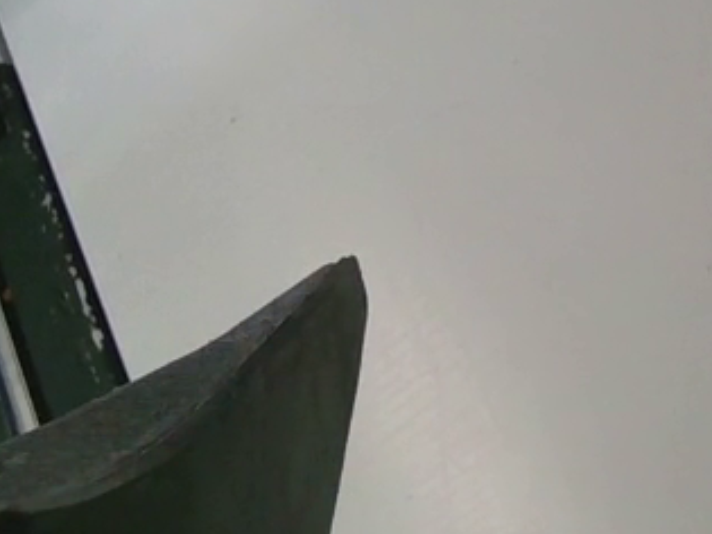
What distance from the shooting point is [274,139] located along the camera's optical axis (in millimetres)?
465

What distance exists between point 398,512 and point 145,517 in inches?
12.89

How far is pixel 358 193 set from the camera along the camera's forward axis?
17.10 inches

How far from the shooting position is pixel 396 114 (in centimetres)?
43.0

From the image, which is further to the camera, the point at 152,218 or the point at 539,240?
the point at 152,218

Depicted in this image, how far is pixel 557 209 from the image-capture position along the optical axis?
1.249 ft

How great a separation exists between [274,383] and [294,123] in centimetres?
35.9

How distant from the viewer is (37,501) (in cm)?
7.4

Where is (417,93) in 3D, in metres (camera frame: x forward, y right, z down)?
(0.427, 0.027, -0.075)

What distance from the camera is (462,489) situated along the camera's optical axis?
385mm

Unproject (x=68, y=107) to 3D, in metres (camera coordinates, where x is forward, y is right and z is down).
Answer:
(0.541, -0.143, -0.083)

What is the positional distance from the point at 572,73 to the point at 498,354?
0.117m

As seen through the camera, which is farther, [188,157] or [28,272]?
[28,272]

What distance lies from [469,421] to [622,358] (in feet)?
0.221

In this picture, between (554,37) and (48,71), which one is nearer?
(554,37)

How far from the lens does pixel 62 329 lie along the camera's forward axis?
0.512m

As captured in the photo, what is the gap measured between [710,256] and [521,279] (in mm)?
77

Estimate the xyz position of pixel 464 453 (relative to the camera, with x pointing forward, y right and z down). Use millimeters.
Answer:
(387, 43, 72)

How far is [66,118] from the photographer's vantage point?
54.1 cm

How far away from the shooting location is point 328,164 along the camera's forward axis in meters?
0.446

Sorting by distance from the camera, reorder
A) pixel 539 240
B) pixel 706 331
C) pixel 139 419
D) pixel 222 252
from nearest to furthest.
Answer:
pixel 139 419 → pixel 706 331 → pixel 539 240 → pixel 222 252

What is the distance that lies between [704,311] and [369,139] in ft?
0.553

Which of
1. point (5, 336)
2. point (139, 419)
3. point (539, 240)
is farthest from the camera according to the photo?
point (5, 336)
